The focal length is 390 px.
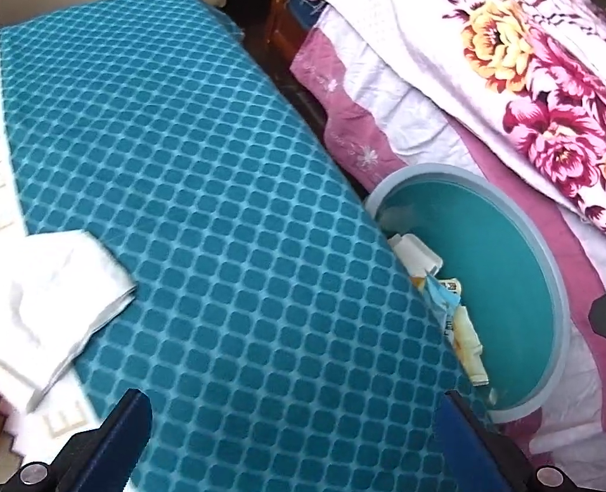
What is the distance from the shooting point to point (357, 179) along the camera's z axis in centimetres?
70.0

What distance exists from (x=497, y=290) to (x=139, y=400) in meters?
0.412

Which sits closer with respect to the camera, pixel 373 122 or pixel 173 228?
pixel 173 228

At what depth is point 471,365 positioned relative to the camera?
368mm

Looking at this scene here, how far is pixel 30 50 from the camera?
234mm

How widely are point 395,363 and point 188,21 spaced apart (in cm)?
31.0

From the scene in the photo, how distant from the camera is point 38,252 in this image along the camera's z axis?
0.159 metres

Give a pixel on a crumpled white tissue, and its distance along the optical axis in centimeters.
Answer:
[28, 293], 14.8 centimeters

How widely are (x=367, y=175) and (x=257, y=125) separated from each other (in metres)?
0.450

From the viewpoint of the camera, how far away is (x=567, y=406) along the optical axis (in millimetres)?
392

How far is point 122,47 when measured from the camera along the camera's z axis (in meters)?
0.253

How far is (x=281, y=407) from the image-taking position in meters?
0.161

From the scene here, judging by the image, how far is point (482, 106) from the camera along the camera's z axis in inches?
15.26

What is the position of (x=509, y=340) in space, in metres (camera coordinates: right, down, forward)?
(0.229, 0.098, 0.379)

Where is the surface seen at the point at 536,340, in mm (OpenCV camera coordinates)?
(240, 90, 338)

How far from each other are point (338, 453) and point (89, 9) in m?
0.399

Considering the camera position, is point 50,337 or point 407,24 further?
point 407,24

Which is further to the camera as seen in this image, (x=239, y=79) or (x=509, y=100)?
(x=509, y=100)

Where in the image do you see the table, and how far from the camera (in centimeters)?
(199, 185), 20.8 centimeters
